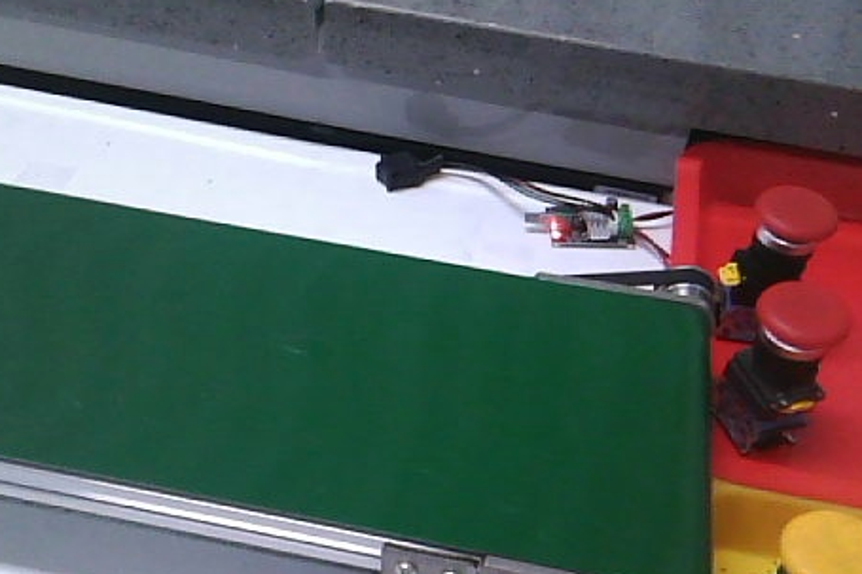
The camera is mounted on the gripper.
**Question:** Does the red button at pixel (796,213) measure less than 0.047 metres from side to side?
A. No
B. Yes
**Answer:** B

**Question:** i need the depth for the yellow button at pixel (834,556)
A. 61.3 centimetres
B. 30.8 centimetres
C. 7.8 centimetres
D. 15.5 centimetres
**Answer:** B

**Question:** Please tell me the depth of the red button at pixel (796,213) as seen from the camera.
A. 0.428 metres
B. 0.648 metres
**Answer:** A

